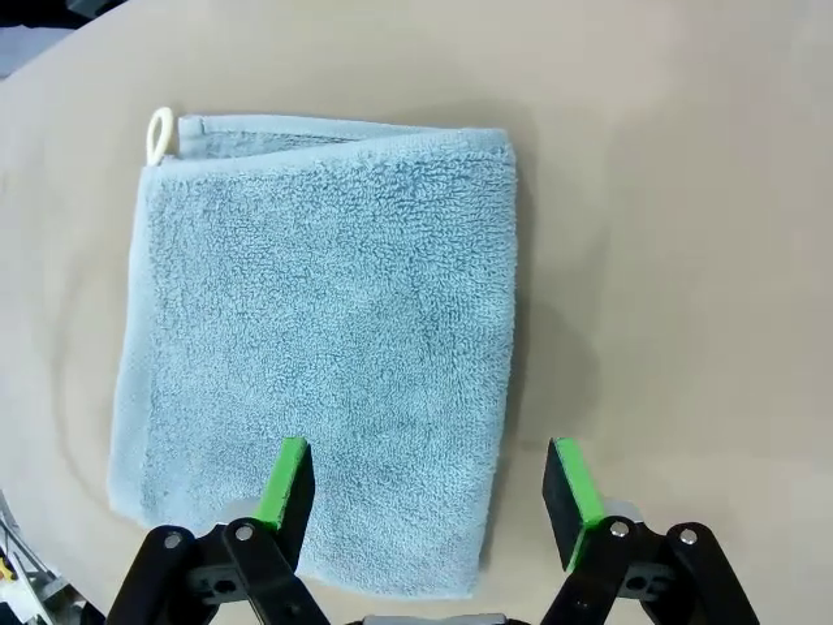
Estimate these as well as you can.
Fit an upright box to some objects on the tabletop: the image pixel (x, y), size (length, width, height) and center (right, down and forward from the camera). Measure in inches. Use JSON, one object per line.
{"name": "light blue towel", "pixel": [342, 287], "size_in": [7.7, 7.4, 1.4], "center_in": [-2.3, 0.9, 7.0]}

